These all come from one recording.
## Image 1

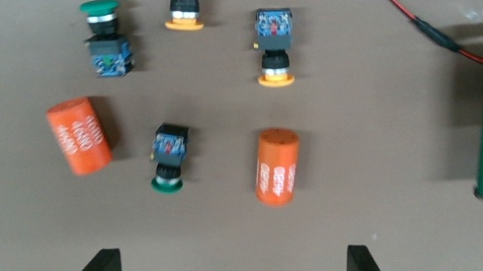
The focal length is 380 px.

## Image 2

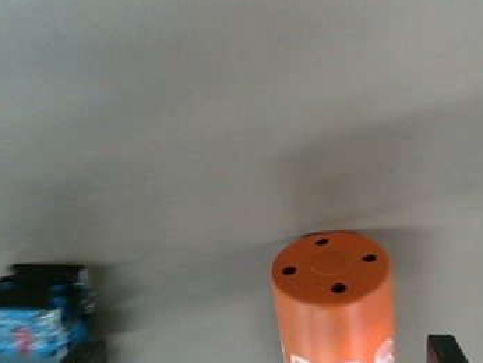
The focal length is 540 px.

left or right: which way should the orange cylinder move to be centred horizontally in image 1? right
